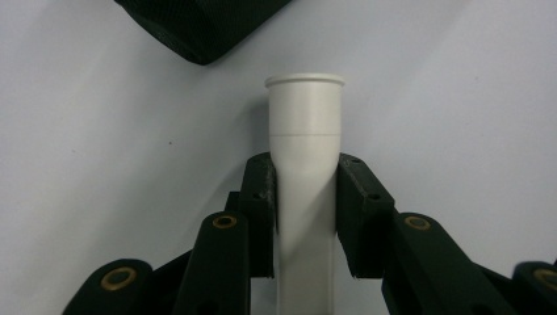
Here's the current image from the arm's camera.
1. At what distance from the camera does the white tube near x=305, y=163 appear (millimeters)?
Around 84 millimeters.
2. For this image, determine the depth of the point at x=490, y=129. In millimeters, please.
Close to 120 millimeters.
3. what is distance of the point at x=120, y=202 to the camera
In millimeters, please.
Roughly 117 millimeters from the viewpoint.
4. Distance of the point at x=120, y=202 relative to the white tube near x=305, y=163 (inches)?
Approximately 3.2 inches.
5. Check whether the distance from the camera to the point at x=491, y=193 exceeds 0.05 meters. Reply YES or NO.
YES
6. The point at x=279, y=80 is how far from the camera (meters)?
It's 0.080 meters away.
